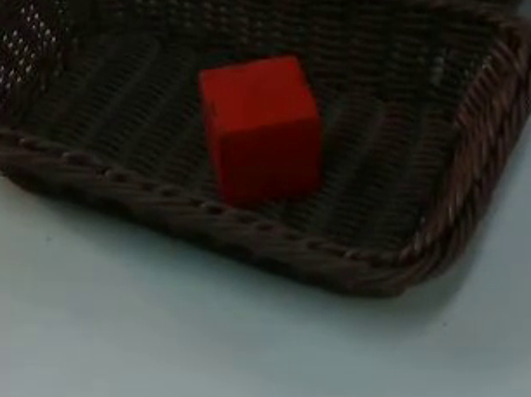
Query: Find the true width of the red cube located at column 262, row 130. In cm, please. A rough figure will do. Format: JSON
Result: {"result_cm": 5}
